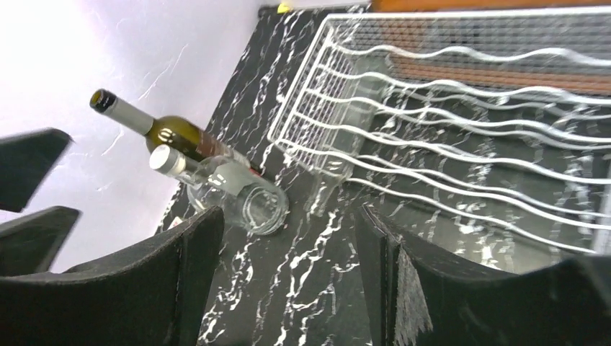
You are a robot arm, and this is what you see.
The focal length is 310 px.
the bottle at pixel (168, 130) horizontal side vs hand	left
